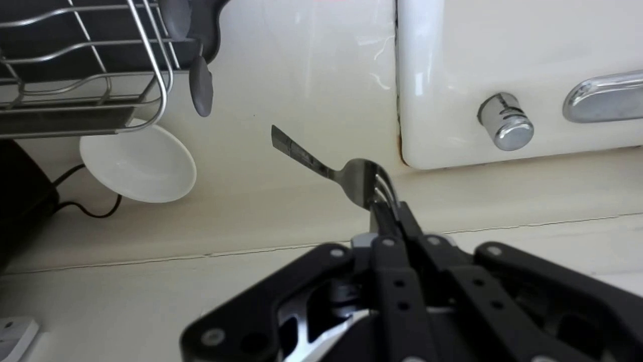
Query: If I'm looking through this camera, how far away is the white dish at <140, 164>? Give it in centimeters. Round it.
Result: roughly 49 cm
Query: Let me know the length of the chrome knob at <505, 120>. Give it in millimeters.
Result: roughly 65 mm
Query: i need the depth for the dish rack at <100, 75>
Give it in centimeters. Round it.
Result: roughly 36 cm
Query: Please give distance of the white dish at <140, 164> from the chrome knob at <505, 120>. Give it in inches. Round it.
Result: roughly 18 in
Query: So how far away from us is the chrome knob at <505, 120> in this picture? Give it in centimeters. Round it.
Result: roughly 39 cm
